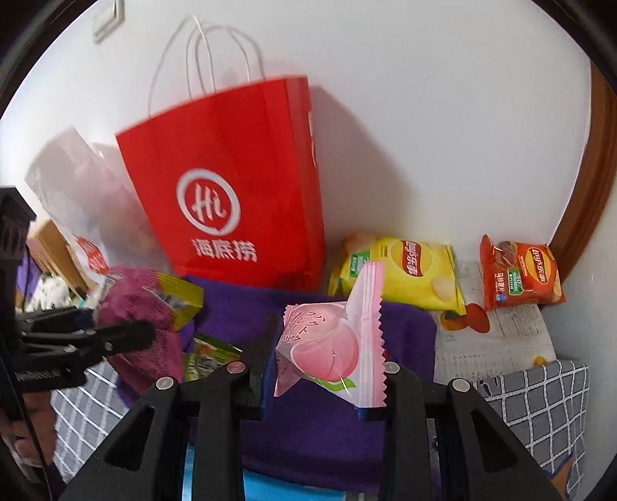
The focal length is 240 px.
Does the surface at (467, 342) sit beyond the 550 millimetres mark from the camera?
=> no
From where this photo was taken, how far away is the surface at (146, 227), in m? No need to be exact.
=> 0.31 metres
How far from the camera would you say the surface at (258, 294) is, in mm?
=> 304 millimetres
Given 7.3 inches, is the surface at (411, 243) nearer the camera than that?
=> no
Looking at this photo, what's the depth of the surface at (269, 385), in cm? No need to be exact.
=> 8 centimetres
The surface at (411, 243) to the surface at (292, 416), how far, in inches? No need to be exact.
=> 11 inches
